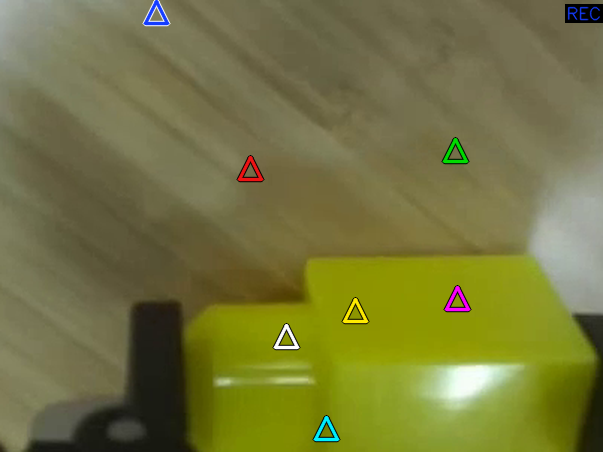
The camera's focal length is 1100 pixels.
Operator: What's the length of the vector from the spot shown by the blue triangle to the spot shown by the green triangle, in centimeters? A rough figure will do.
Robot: 5
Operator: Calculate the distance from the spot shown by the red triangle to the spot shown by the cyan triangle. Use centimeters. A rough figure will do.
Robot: 4
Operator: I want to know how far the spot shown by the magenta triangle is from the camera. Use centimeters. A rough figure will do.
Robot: 17
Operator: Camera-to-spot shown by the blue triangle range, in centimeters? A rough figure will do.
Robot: 16
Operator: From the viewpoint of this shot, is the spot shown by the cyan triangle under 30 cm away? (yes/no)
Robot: yes
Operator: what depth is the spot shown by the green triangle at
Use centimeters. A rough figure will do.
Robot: 17
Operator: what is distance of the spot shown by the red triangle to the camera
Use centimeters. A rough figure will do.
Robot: 17
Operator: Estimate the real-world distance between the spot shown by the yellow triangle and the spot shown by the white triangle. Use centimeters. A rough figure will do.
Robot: 1
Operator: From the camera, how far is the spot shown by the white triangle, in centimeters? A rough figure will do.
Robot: 16
